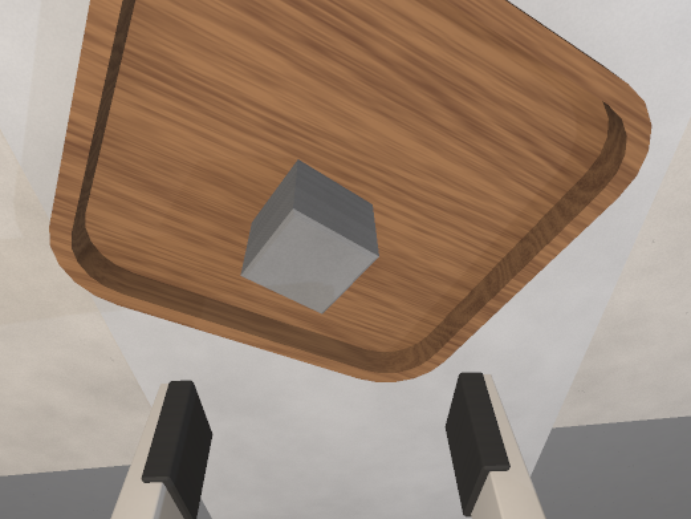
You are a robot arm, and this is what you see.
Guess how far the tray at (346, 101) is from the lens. Roughly 13.8 cm.
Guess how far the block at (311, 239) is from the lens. Roughly 13.3 cm.
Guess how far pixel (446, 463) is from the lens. Roughly 29.1 cm.
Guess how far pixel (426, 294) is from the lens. Roughly 19.1 cm.
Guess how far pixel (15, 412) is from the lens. Roughly 24.5 cm.
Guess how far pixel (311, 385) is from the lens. Roughly 23.5 cm.
